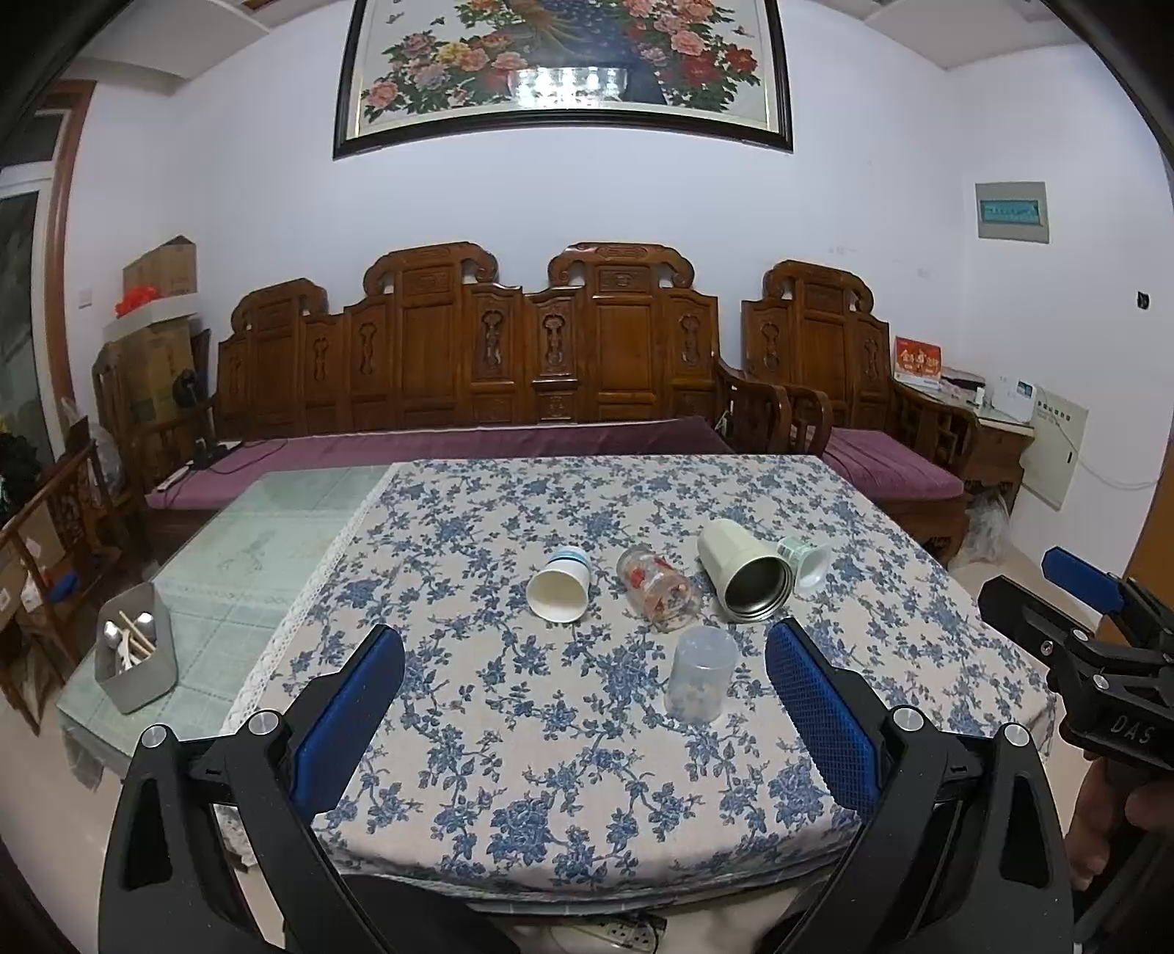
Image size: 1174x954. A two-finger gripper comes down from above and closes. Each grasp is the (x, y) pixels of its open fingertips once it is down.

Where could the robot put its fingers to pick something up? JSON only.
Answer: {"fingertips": [[663, 662], [741, 679]]}

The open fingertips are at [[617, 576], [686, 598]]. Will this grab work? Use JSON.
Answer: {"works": false, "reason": "slips"}

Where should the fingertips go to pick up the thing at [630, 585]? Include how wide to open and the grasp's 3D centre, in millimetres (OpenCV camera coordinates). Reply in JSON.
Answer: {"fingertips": [[625, 596], [696, 583]], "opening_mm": 88, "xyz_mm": [88, 106, 512]}

